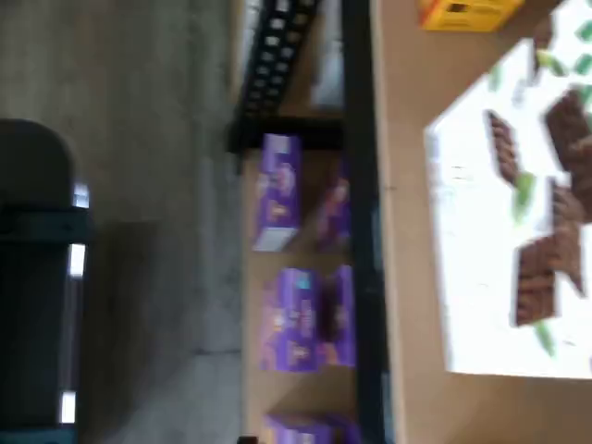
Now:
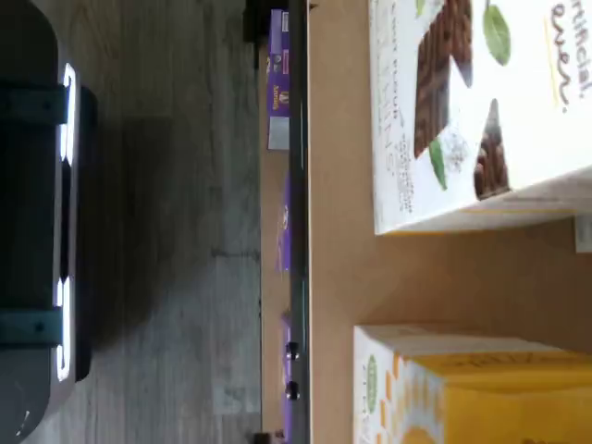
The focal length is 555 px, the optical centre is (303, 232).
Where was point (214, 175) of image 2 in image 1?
[196, 275]
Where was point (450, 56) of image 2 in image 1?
[558, 272]
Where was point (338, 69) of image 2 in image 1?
[411, 237]
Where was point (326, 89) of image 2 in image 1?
[404, 252]
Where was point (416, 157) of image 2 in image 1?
[516, 326]
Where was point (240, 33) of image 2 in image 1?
[222, 144]
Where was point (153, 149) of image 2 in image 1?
[137, 251]
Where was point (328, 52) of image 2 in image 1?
[403, 223]
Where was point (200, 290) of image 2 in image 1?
[181, 391]
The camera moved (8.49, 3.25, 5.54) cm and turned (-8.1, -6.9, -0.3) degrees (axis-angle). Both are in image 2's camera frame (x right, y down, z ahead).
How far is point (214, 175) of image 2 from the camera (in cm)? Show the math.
Same point in image 1: (196, 275)
Lens distortion: small
With the camera's turn undone = (196, 275) rotated by (8.1, 6.9, 0.3) degrees = (264, 196)
Shift in x = 264 - 214 = 50 px
Pixels from centre = 264 - 303 = -39 px
Depth = (focal length * move right - pixels from centre * move ahead) / shift = (555 * 8.49 - (-39) * 5.54) / 50 = (4711.95 - (-216.06)) / 50 = 4928.01 / 50 = 98.6 cm
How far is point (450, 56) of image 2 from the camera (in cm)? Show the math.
Same point in image 1: (558, 272)
Lens distortion: small
With the camera's turn undone = (558, 272) rotated by (8.1, 6.9, 0.3) degrees = (644, 195)
Shift in x = 644 - 450 = 194 px
Pixels from centre = 644 - 303 = 341 px
Depth = (focal length * move right - pixels from centre * move ahead) / shift = (555 * 8.49 - 341 * 5.54) / 194 = (4711.95 - 1889.14) / 194 = 2822.81 / 194 = 14.6 cm
